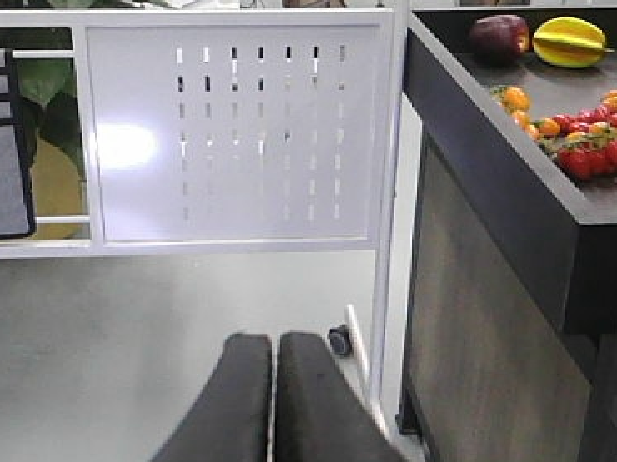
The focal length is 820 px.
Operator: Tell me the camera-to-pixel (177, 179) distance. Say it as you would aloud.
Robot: Four feet.
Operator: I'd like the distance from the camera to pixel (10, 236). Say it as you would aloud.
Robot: Four feet.
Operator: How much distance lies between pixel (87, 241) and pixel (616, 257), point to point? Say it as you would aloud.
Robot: Three feet.
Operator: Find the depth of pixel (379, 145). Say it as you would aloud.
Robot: Four feet.
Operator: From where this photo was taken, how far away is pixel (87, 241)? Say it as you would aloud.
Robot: Four feet.
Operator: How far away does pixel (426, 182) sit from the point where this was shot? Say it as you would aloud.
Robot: Five feet.
